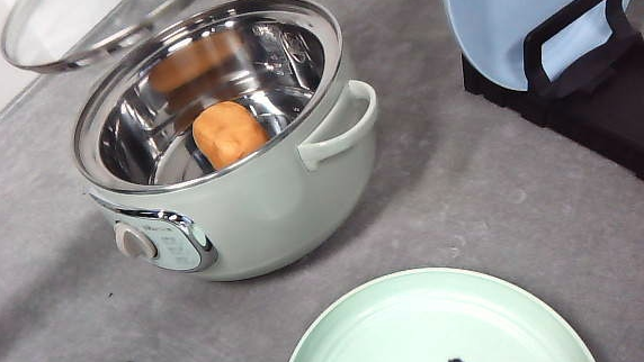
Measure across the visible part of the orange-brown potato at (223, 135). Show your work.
Real size ≈ 5.5 cm
Edges: (202, 152), (251, 115)
Size in the image = √((251 − 202)² + (152 − 115)²) = 61 px
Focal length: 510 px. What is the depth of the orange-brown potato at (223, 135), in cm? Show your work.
Distance = focal length × real size ÷ size in the image = 510 × 5.5 ÷ 61 = 46.0 cm
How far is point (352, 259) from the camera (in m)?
0.432
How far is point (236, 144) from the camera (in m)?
0.424
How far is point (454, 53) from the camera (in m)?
0.545
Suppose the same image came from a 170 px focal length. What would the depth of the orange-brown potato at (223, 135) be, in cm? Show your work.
Distance = focal length × real size ÷ size in the image = 170 × 5.5 ÷ 61 = 15.3 cm
